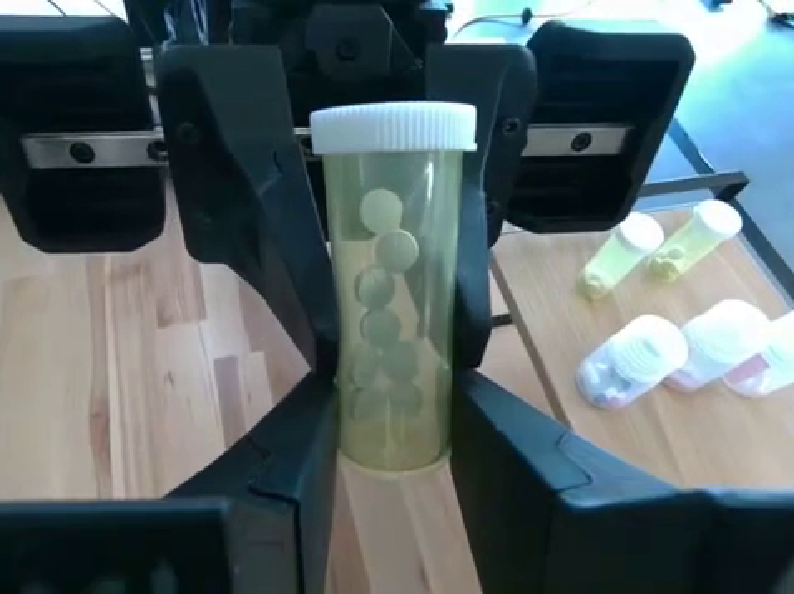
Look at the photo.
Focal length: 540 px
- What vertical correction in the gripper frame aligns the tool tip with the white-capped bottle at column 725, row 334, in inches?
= down: 2.6
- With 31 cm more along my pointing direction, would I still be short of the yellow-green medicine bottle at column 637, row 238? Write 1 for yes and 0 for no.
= 0
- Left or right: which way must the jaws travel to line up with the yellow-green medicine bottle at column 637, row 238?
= right
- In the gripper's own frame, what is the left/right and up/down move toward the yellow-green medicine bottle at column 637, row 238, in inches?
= right: 6.3 / down: 0.9
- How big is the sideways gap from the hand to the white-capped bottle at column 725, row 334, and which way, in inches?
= right: 7.7
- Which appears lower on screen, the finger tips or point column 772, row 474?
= point column 772, row 474
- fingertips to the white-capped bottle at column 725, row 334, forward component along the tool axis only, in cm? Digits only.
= 16.8
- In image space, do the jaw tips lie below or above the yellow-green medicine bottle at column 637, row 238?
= below
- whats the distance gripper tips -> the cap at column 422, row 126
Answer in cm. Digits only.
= 5.1
